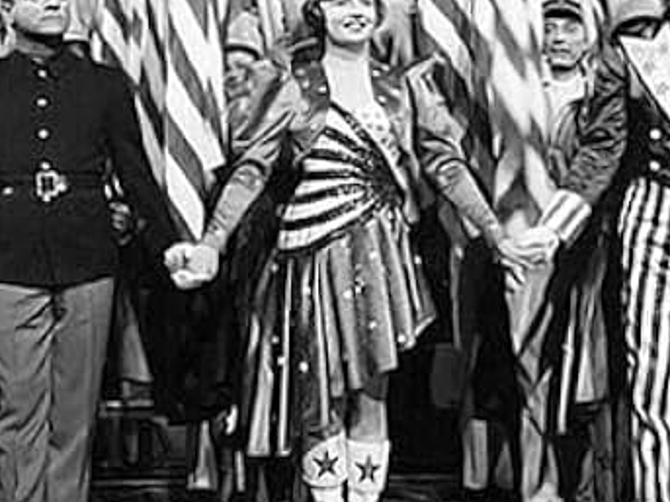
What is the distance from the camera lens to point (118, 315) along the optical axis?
6.15 m

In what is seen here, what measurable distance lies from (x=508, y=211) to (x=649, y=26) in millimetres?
1033

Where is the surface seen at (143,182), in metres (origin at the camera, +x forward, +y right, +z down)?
(5.46, -0.51, -0.18)

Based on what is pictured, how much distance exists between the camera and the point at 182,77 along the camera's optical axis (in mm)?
6526

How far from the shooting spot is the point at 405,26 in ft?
23.0

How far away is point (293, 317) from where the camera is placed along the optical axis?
5.43 metres

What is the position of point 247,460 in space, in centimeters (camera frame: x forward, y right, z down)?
(602, -26, 61)

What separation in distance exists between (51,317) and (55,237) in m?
0.22

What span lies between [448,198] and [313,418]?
695mm

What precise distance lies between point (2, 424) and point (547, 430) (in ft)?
5.42

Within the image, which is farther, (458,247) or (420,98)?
(458,247)

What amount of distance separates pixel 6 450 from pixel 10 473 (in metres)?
0.06

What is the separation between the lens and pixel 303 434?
17.8 feet

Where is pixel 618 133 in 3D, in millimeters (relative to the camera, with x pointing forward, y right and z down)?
(5585, 766, -317)

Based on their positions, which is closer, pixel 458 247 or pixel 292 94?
pixel 292 94

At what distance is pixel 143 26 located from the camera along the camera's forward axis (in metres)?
7.08

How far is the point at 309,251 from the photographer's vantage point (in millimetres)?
5422

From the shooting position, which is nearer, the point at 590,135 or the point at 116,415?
the point at 590,135

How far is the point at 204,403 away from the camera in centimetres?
603

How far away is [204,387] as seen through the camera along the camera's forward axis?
238 inches

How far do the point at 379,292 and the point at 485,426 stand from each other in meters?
1.66
